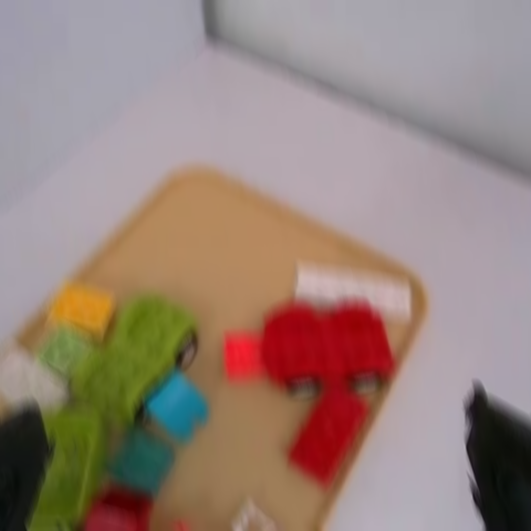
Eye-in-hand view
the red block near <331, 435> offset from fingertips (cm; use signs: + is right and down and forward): [5.1, 15.8, 14.4]
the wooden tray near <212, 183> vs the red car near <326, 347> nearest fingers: red car
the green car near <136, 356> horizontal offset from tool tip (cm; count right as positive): -8.7
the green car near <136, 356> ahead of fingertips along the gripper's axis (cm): 18.5
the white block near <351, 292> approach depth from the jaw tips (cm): 24.5
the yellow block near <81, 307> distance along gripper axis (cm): 22.0
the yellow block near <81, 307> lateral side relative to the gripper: left
